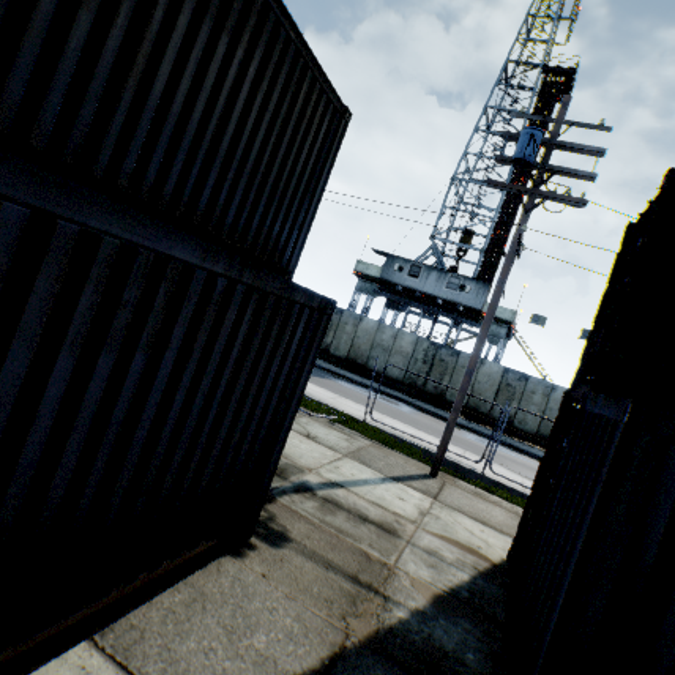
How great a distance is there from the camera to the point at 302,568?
19.8 ft

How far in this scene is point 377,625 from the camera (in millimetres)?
5533

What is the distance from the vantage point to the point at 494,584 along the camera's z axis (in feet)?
25.5

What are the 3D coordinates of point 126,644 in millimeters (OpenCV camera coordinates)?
(-1583, 2269, 3911)

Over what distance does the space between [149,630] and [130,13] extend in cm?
496

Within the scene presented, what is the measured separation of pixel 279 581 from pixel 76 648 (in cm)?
230

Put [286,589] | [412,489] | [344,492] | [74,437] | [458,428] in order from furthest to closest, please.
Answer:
1. [458,428]
2. [412,489]
3. [344,492]
4. [286,589]
5. [74,437]

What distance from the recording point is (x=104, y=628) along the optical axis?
3963mm

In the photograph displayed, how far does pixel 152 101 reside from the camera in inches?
170

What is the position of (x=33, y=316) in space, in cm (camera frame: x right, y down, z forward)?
(-152, -11, 243)

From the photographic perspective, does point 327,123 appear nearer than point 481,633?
No

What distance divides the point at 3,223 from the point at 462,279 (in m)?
32.2

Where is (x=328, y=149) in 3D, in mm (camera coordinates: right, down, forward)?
(-137, -3009, 7741)

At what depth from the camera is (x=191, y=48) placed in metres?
4.50

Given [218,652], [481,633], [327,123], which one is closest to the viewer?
[218,652]

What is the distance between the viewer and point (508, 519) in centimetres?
1154

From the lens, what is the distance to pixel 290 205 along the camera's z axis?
7.34m

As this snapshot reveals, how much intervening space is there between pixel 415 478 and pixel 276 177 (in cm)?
790

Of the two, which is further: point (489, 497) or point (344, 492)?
point (489, 497)

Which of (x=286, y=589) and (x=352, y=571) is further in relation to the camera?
(x=352, y=571)

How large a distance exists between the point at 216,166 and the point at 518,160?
29.9ft

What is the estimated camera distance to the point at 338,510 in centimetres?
821

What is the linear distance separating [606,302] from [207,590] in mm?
7209
